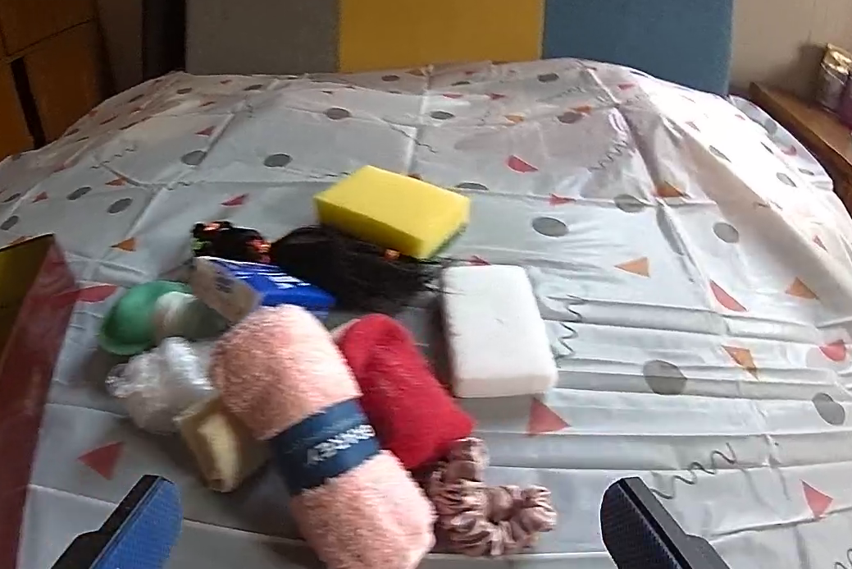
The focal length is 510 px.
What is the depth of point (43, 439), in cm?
24.9
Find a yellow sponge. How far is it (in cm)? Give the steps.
Position in the image: (394, 208)
Endpoints: (326, 189), (461, 233)
Apparent size = sqrt((461 - 326)**2 + (233 - 189)**2) = 142 px
Actual size ~ 11.1 cm
Depth = focal length * actual size / apparent size = 510 * 11.1 / 142 = 39.9 cm
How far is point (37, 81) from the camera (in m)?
0.976
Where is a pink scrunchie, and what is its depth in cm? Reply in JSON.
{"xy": [485, 514], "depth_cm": 20.9}
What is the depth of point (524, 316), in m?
0.297
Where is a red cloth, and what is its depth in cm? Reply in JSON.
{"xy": [403, 391], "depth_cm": 23.7}
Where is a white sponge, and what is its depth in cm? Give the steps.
Position in the image: (497, 329)
Endpoints: (444, 337), (545, 325)
Apparent size = sqrt((545 - 444)**2 + (337 - 325)**2) = 102 px
Actual size ~ 6.2 cm
Depth = focal length * actual size / apparent size = 510 * 6.2 / 102 = 31.0 cm
